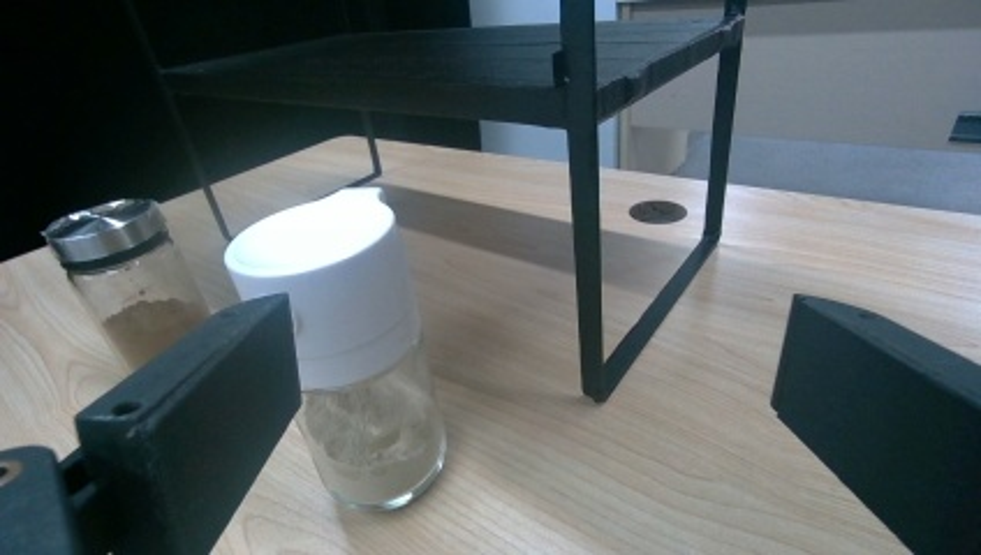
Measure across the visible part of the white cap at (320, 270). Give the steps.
Actual size ≈ 7.6 cm
Endpoints: (297, 207), (361, 378)
Apparent size = √((361 - 297)² + (378 - 207)²) = 183 px
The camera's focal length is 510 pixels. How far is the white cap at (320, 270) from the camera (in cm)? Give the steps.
Distance from the camera = focal length · actual size / apparent size = 510 · 7.6 / 183 = 21.2 cm
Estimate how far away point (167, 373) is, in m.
0.065
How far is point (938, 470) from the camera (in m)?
0.064
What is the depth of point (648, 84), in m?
0.248
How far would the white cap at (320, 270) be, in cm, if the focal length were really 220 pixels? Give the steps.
Distance from the camera = focal length · actual size / apparent size = 220 · 7.6 / 183 = 9.1 cm
